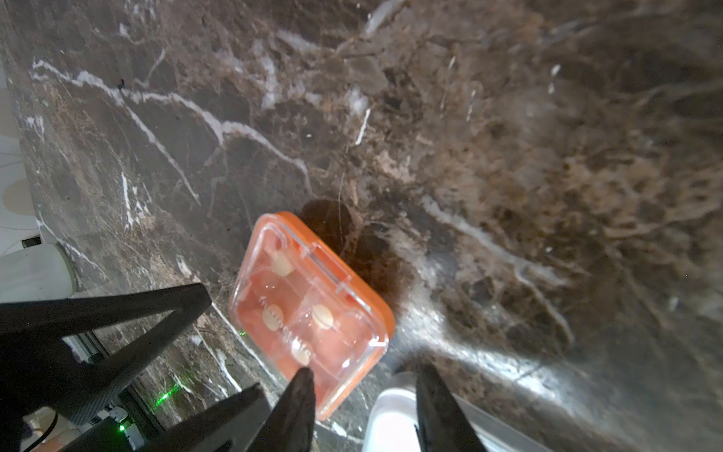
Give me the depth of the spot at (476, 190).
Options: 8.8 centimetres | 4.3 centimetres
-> 8.8 centimetres
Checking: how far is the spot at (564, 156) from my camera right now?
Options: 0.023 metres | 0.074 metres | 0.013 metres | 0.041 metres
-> 0.074 metres
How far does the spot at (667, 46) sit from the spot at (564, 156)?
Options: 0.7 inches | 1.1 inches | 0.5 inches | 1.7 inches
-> 1.1 inches
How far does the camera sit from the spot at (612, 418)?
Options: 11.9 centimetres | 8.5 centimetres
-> 8.5 centimetres
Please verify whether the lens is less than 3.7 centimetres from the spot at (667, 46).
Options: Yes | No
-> No
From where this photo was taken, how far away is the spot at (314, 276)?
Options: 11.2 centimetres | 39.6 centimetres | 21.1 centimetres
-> 11.2 centimetres
